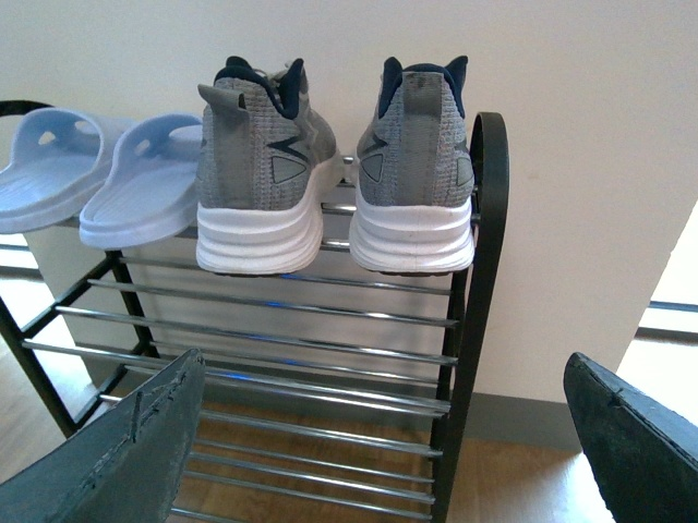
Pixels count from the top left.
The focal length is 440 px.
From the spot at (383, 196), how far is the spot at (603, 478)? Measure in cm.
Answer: About 20.3 cm, straight-line.
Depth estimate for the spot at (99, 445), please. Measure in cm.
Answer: The camera is 6.8 cm from the spot at (99, 445).
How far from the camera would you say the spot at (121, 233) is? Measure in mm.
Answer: About 306 mm.
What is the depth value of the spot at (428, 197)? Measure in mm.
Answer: It's 260 mm away.
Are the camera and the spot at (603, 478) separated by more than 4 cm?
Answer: Yes.
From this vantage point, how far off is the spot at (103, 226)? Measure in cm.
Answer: 30.5 cm from the camera.
